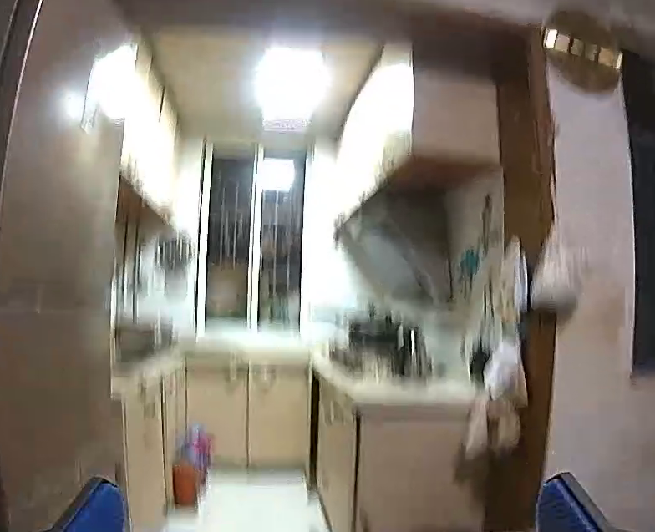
straight-line distance the surface at (164, 137) to the surface at (426, 440): 2.30 m.
measured depth of the surface at (269, 440): 3.08 m.
the surface at (251, 463) distance from lens: 3.07 m.
